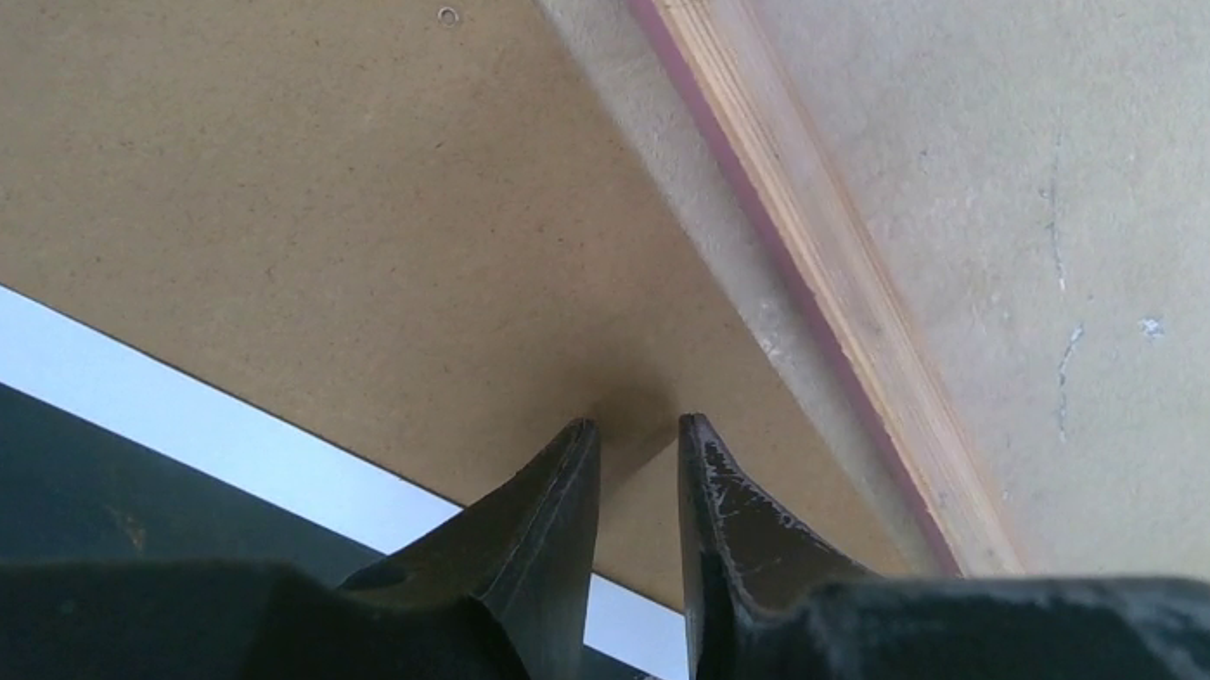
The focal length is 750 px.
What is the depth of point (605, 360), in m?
0.153
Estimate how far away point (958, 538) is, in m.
0.184
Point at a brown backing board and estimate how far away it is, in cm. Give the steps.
Pixel: (308, 184)
Endpoints: (322, 435), (530, 2)
Span in the image = sqrt((530 - 322)**2 + (435 - 2)**2) = 480 px
Physical span ~ 9.1 cm
Distance = focal length * physical span / span in the image = 750 * 9.1 / 480 = 14.2 cm
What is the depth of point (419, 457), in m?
0.150
